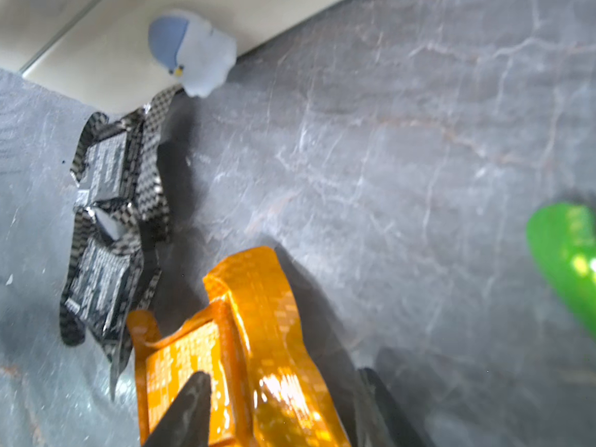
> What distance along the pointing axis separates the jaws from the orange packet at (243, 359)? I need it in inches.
The approach depth from the fingertips to the orange packet at (243, 359) is about 0.4 in.
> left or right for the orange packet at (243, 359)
Relative to the end effector, the orange packet at (243, 359) falls on the left.
